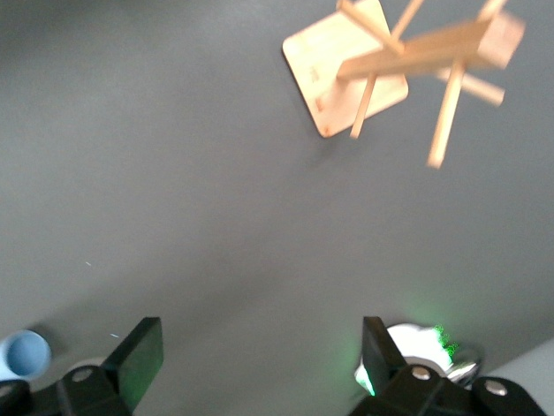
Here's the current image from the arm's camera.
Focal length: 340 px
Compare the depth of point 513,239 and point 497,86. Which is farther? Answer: point 513,239
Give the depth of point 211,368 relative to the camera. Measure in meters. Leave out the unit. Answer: 0.68
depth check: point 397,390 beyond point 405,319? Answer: No
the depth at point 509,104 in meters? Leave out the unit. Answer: 0.59
